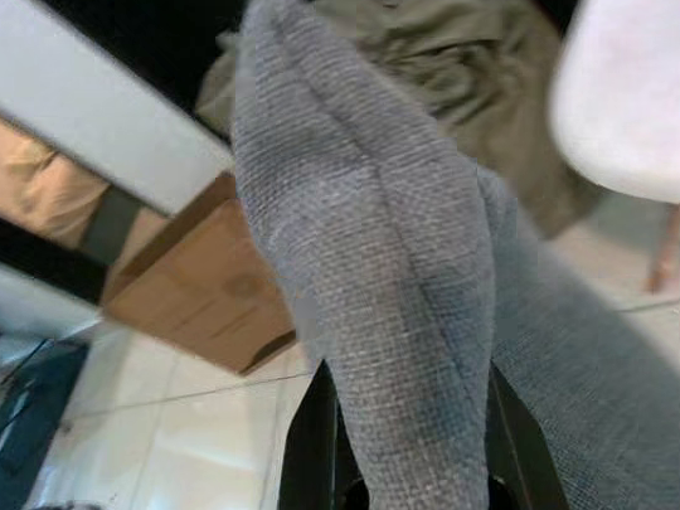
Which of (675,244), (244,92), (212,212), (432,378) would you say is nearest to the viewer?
(432,378)

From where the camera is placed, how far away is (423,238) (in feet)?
0.219

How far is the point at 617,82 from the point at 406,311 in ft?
2.079

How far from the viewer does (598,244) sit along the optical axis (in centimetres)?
93.7

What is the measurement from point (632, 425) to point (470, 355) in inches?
2.74

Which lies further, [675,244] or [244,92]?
[675,244]

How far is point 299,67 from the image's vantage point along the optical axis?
88 mm

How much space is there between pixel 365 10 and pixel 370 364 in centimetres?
89.6

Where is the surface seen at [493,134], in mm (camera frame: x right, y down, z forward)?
(250, -198, 824)

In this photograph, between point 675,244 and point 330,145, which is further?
point 675,244

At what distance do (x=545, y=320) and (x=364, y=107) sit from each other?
69mm

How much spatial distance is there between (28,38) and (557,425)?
1.094 m

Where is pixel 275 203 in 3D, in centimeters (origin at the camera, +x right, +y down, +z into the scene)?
(-1.1, -0.9, 8.5)

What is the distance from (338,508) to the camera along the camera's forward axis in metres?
0.061

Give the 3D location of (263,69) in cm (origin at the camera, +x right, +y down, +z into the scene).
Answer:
(-1.4, -3.3, 9.1)

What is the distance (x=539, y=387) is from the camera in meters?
0.110

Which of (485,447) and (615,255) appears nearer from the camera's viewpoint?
(485,447)

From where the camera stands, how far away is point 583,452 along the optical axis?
4.11 inches

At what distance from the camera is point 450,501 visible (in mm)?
60

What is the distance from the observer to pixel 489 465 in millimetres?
65

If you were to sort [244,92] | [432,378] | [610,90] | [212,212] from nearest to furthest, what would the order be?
[432,378] < [244,92] < [610,90] < [212,212]

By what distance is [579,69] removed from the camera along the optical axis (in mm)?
612

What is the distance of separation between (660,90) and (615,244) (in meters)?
0.439
